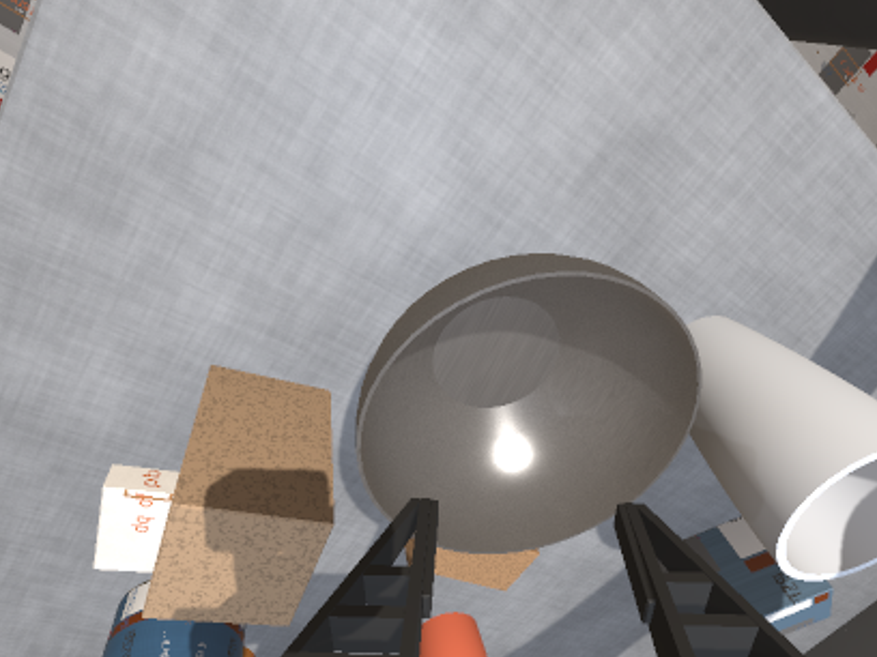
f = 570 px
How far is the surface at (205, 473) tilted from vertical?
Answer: 0 deg
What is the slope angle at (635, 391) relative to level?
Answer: 59 deg
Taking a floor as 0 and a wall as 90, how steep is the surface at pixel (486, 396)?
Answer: 1 deg
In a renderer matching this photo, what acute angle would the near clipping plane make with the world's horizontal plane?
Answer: 31 deg
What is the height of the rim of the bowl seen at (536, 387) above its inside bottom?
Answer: 2.5 inches
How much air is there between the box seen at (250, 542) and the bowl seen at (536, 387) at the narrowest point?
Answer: 0.5 inches
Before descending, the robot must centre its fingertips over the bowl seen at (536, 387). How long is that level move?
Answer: 3.9 inches
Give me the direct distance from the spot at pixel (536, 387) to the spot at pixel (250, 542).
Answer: 6.5 inches
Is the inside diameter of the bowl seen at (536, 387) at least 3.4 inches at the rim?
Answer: Yes
